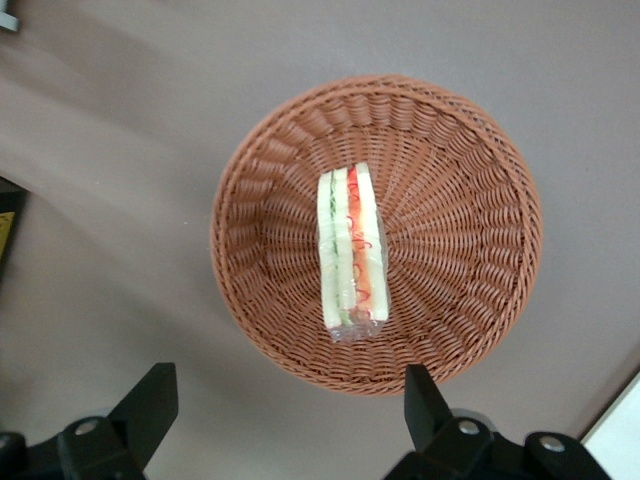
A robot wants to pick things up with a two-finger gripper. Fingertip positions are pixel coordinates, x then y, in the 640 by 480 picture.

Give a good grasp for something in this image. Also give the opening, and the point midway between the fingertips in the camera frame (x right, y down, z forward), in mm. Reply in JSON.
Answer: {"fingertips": [[307, 254], [393, 236]], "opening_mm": 72, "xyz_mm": [22, 0, 318]}

